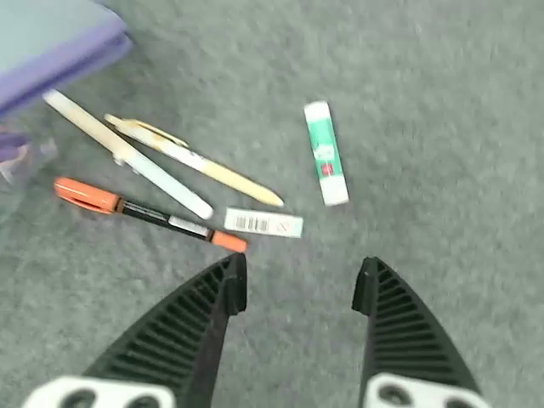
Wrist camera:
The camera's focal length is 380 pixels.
camera to the point at (151,235) distance pls
No need to be exact. Answer: 29 cm
camera to the point at (320,247) distance pls
No need to be exact. Answer: 32 cm
camera to the point at (493,314) distance pls
No need to be exact. Answer: 35 cm
camera to the point at (316,15) distance pls
No need to be exact. Answer: 33 cm
camera to the point at (269,364) distance pls
No need to be exact. Answer: 30 cm
camera to the point at (82,155) distance pls
No need to be exact. Answer: 28 cm
